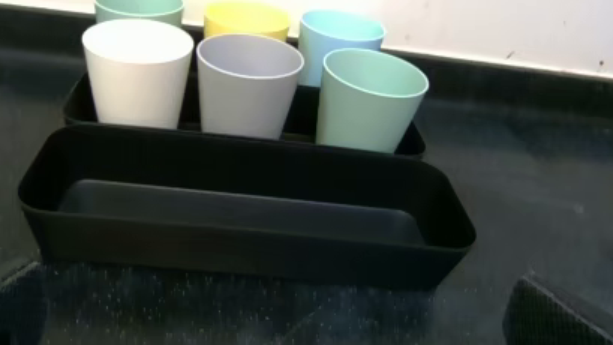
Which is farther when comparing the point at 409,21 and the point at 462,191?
the point at 409,21

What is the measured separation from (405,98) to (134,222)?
18.8cm

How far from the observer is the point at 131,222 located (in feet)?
0.832

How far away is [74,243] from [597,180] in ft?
1.435

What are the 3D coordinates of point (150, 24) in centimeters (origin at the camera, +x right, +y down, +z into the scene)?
(-11.7, -11.1, 34.8)

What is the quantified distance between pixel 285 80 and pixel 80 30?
0.255 meters

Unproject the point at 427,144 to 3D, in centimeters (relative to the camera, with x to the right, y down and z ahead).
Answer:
(10.9, -2.6, 45.6)

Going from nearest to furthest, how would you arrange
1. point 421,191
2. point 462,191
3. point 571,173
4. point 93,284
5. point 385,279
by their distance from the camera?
1. point 93,284
2. point 385,279
3. point 421,191
4. point 462,191
5. point 571,173

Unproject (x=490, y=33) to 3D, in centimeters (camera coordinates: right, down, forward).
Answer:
(18.2, -13.9, 50.0)

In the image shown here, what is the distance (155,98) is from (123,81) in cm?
2.4

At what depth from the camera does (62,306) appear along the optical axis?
24.9 cm

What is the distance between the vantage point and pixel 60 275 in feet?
0.867

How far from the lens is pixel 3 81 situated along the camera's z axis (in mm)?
411

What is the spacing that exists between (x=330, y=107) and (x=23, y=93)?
276 millimetres

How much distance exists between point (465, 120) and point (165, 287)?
0.356 m

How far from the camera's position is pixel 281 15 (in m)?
0.424

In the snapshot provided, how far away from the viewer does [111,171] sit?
1.068 ft

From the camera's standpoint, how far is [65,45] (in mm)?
453

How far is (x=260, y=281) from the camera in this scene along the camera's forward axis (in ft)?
0.961

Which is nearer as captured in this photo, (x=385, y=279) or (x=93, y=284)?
(x=93, y=284)

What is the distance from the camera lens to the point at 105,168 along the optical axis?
1.059ft

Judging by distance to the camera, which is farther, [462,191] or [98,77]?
[462,191]

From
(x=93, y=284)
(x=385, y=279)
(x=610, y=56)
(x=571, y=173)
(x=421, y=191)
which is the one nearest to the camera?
(x=93, y=284)
